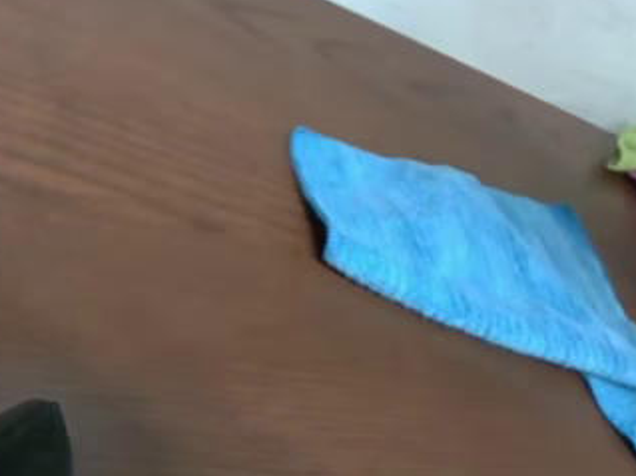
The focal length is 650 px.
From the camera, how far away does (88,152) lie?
335mm

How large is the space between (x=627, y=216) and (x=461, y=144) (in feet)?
0.802

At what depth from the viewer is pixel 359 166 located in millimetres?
447

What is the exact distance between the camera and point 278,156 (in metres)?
0.420

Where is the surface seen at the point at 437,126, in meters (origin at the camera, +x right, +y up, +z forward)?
(0.109, 0.101, 0.579)

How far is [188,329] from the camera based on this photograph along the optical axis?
297 millimetres

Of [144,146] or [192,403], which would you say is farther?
[144,146]

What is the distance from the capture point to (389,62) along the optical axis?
61.7 cm

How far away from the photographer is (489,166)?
1.919 ft

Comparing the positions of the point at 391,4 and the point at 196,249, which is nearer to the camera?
the point at 196,249

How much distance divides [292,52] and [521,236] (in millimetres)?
236

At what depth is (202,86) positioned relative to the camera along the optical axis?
42.6cm

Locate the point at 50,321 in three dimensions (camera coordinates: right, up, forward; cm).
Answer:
(-10.5, -3.3, 26.5)

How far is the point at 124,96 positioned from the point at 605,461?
0.361 meters

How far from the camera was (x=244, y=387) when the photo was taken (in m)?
0.292

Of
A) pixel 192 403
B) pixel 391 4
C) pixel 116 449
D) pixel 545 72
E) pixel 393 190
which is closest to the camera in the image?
pixel 116 449

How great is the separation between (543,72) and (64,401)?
734mm

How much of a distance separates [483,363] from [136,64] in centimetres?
28.1

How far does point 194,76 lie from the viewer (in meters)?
0.429

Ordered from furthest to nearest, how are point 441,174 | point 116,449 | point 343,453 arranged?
point 441,174
point 343,453
point 116,449

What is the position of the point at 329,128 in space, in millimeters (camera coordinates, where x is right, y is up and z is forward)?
(9, 81, 476)

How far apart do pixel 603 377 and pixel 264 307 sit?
24.7 centimetres
